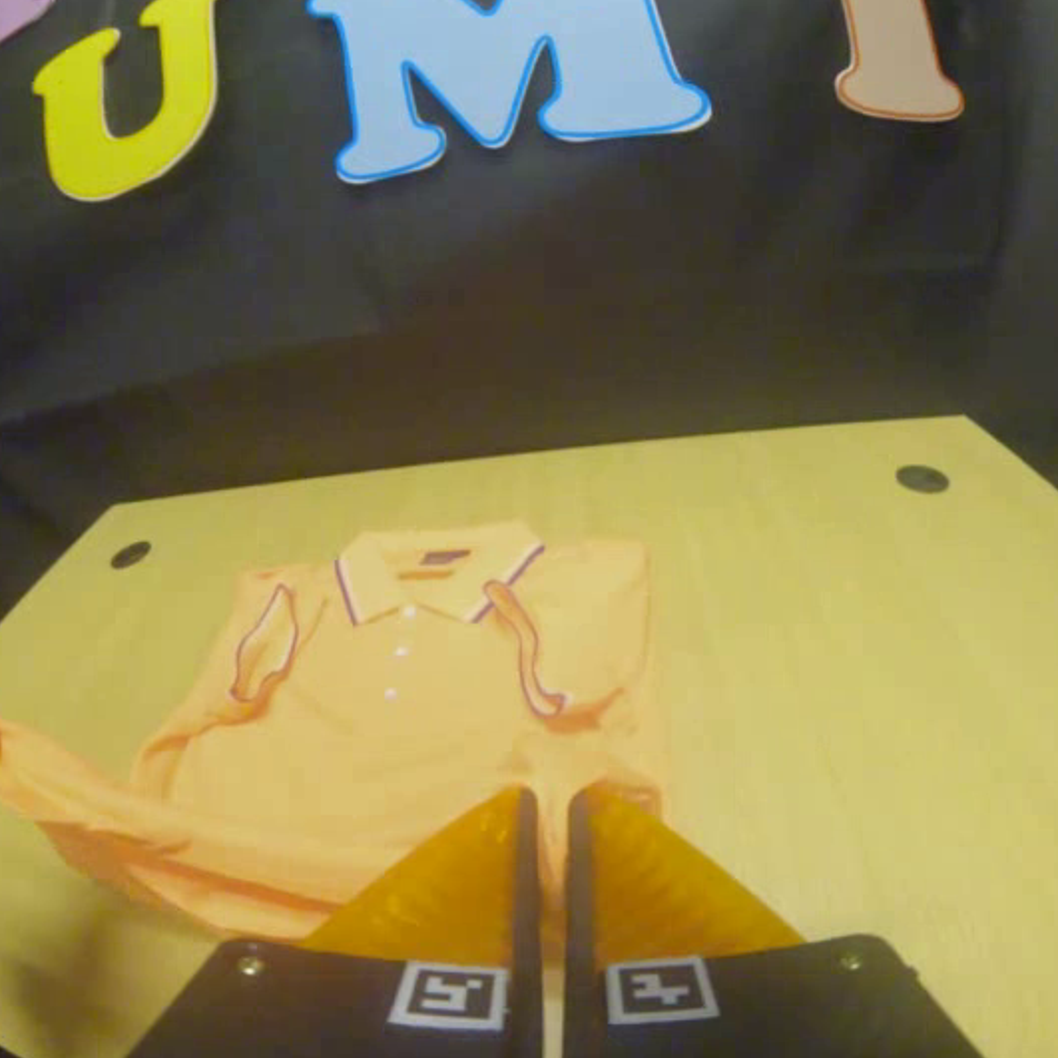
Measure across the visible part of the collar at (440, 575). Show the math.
Physical size ≈ 16.0 cm
Opposite edges: (339, 584), (525, 568)
Size in pixels = √((525 - 339)² + (584 - 568)²) = 187 px
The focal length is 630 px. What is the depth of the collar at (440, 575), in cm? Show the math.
Depth = focal length × physical size / size in pixels = 630 × 16.0 / 187 = 53.9 cm
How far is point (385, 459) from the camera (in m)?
0.71
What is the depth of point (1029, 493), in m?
0.49
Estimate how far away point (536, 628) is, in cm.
42.9
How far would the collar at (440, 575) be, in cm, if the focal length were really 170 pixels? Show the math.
Depth = focal length × physical size / size in pixels = 170 × 16.0 / 187 = 14.5 cm
